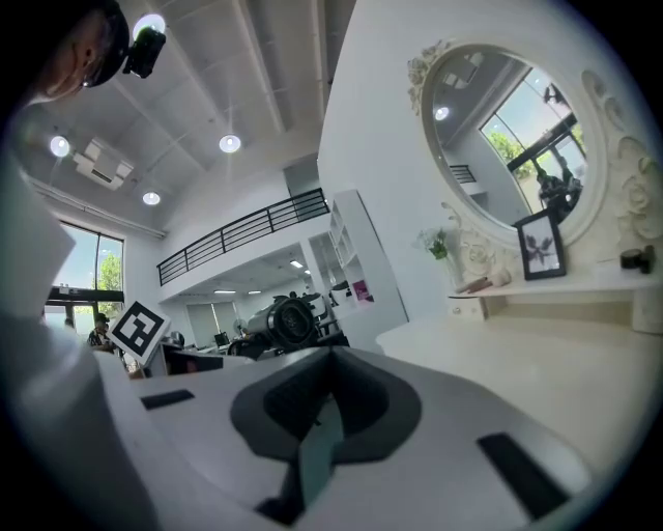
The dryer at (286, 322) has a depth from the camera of 0.20 m.
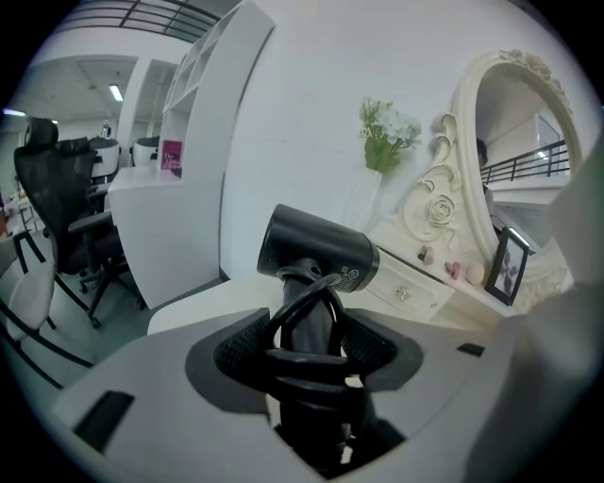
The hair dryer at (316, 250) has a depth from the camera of 0.13 m.
